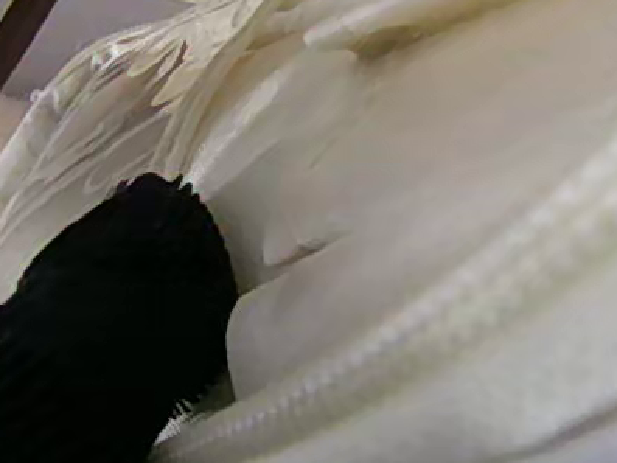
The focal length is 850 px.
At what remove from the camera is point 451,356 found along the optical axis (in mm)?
82

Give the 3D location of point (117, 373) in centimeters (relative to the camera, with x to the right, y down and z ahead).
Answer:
(-1.8, 1.4, 7.9)

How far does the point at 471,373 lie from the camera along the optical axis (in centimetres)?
8.2

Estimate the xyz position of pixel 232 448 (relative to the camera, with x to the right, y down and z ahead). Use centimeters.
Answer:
(-0.8, 2.3, 8.9)

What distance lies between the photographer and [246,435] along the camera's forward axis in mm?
89

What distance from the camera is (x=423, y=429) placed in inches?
3.30

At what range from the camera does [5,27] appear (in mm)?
342

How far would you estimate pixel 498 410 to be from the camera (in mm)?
82

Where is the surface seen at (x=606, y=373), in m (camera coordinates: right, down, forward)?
(0.028, 0.013, 0.080)

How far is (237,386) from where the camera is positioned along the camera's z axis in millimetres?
93

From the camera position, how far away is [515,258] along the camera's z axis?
0.261 ft

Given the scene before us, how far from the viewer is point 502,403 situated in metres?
0.082
